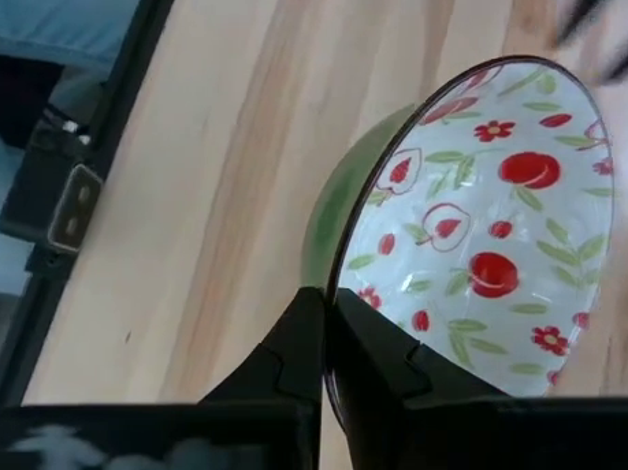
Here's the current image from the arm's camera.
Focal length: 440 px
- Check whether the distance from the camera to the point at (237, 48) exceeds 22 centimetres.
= yes
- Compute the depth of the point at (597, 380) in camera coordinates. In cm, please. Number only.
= 31.9
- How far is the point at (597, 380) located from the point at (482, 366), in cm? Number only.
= 21.1
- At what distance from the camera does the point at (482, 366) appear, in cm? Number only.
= 16.6
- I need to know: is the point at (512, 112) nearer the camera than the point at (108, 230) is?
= yes
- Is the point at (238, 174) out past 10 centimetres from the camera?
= yes
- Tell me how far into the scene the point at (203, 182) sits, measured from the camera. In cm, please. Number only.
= 27.4
